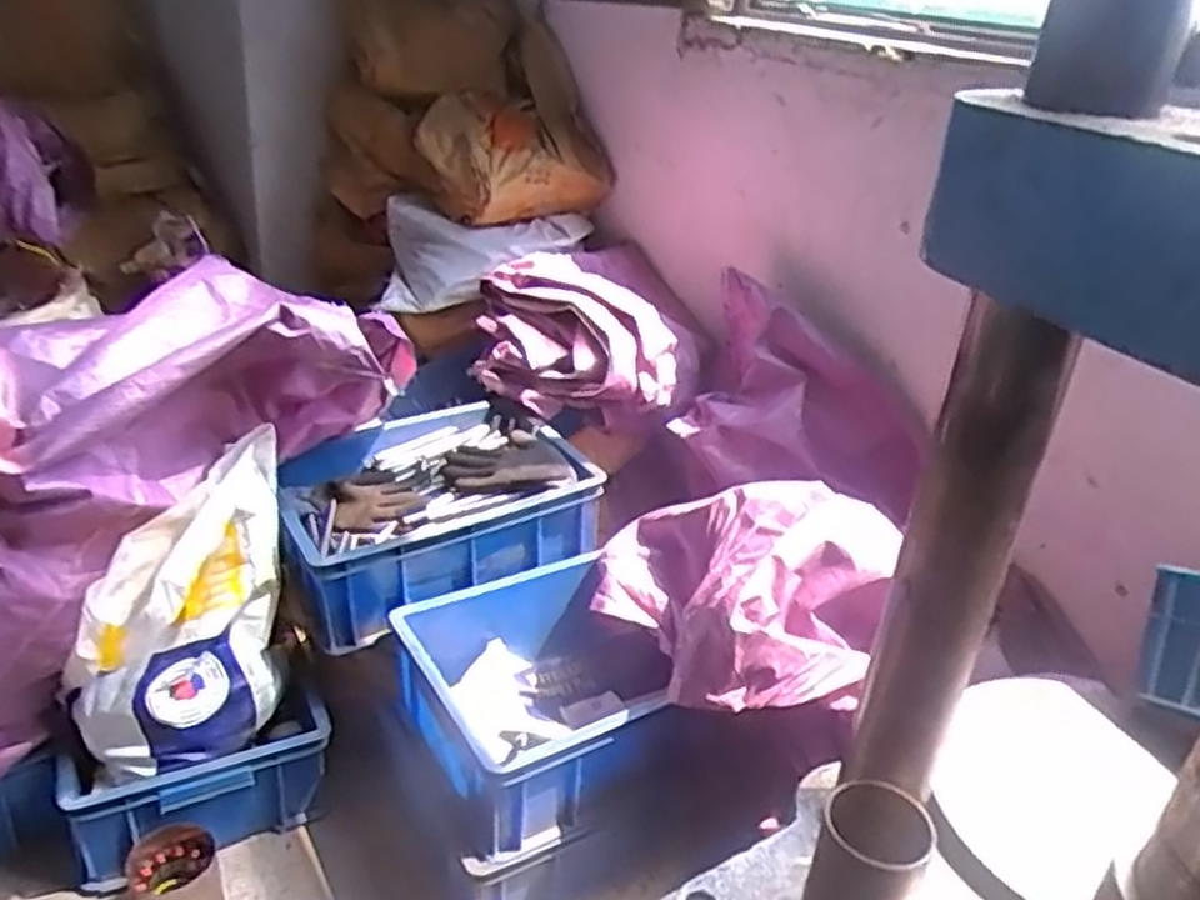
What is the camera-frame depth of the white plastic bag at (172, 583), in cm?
107.4
